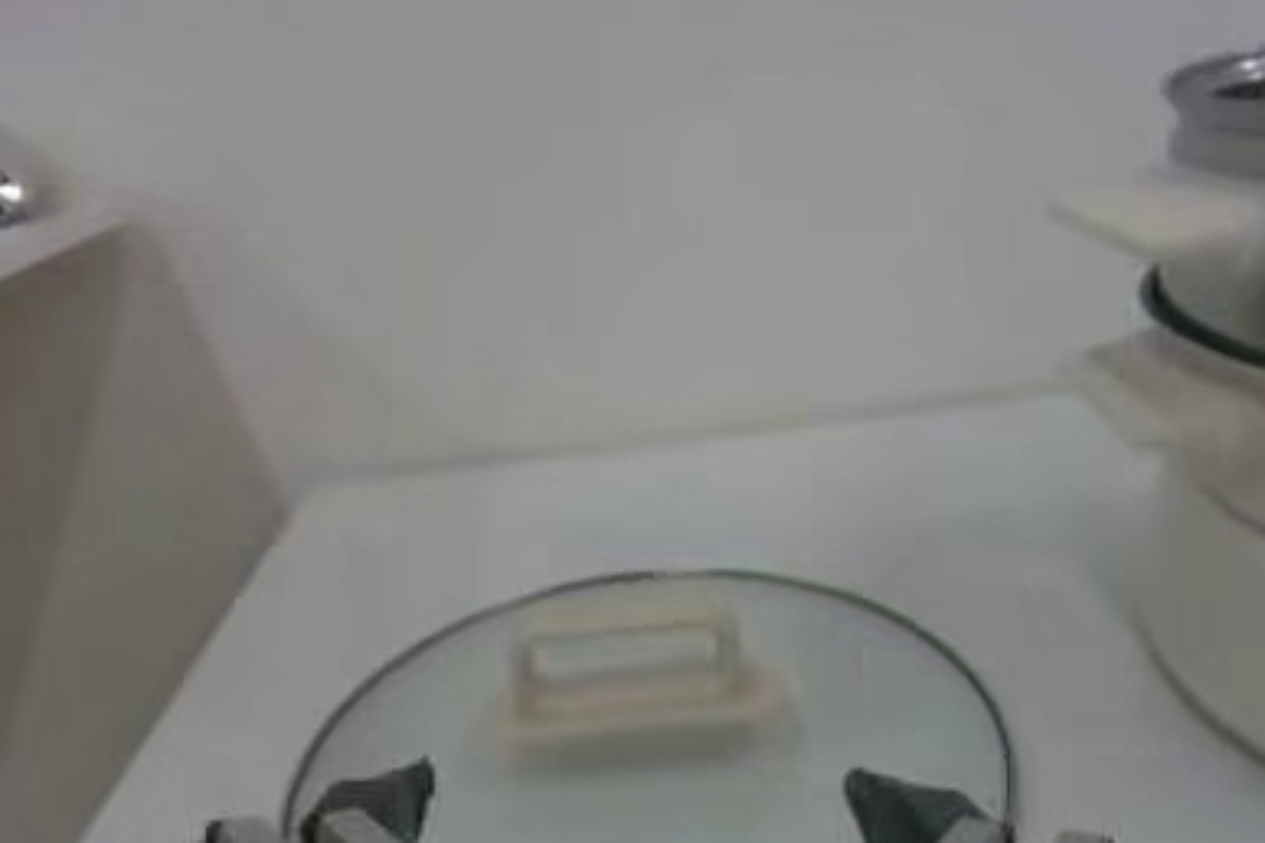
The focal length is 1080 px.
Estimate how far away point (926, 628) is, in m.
0.48
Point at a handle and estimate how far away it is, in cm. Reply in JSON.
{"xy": [1194, 220], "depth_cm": 30.5}
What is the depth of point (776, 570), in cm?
54.5
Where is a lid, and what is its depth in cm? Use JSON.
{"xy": [642, 713], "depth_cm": 39.5}
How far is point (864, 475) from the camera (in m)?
0.62
